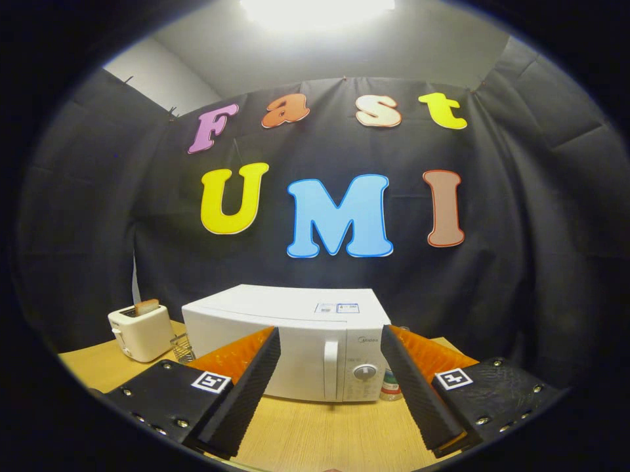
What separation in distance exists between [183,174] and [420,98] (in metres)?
1.14

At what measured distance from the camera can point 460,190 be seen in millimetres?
596

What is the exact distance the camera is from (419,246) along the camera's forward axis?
61.2cm

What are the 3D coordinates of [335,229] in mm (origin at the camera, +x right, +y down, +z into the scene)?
(64, -25, 672)

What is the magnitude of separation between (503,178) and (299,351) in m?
0.88

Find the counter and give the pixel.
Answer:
[313, 436]

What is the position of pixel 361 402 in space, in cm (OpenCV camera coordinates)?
(8.5, 38.7, 30.0)

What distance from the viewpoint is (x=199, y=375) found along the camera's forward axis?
0.218 ft

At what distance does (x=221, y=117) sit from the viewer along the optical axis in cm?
87.4

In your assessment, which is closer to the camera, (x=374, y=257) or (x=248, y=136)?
(x=374, y=257)

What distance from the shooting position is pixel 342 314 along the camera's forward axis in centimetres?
35.4

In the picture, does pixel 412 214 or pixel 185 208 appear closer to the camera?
pixel 412 214

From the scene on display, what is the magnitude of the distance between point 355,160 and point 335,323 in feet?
1.99

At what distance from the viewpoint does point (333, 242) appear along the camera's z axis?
0.67 metres

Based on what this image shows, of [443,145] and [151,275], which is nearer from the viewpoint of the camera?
[443,145]

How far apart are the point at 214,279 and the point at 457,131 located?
116.2 cm

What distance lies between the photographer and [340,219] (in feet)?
2.21

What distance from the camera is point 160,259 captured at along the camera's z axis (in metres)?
0.80

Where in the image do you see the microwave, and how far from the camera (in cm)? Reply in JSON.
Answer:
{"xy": [293, 341], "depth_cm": 30.5}
